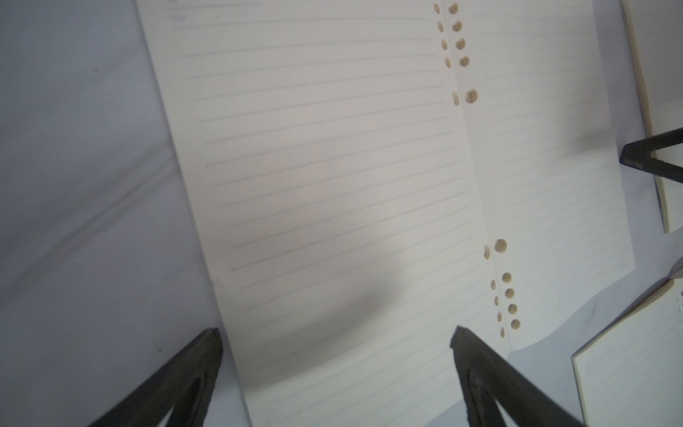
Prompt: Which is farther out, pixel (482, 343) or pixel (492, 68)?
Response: pixel (492, 68)

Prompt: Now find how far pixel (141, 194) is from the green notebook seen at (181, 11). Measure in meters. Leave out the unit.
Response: Not in view

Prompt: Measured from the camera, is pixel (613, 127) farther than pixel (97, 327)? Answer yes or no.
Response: Yes

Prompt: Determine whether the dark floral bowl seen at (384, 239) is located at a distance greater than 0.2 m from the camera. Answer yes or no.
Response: Not in frame

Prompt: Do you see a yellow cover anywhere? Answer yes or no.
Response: No

